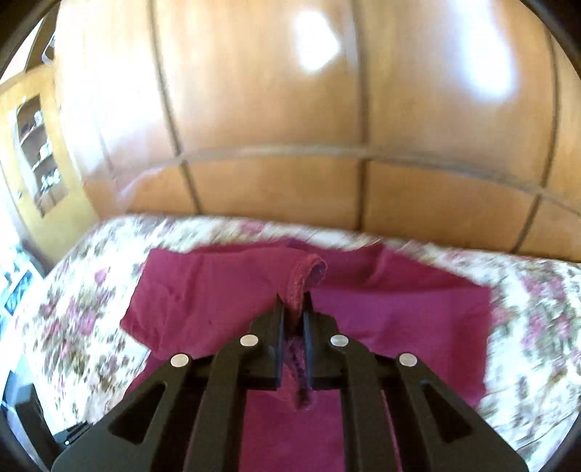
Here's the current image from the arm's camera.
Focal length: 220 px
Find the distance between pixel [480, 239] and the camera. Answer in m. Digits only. 0.341
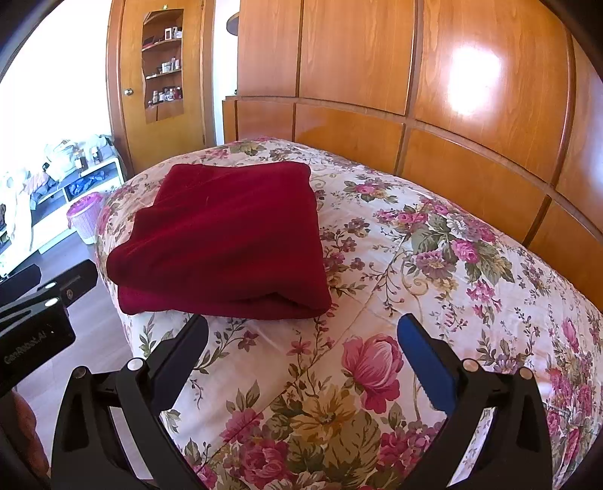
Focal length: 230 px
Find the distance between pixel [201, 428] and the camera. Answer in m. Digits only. 0.124
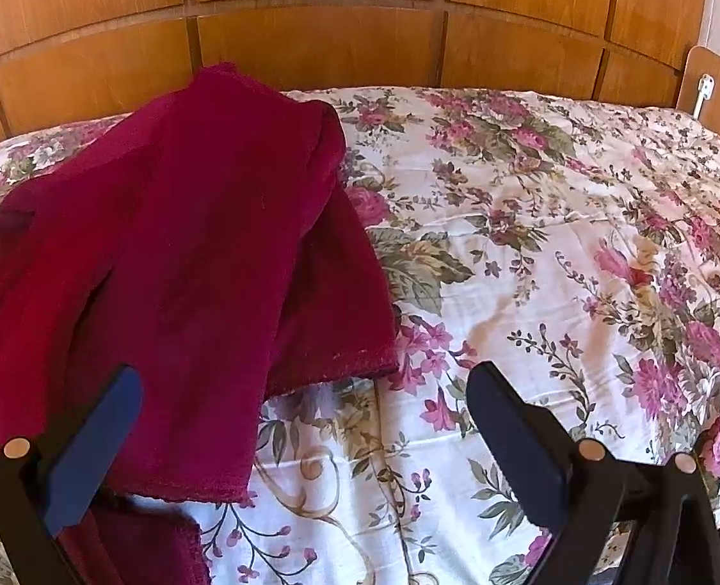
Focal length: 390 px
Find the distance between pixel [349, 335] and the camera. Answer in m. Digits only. 0.230
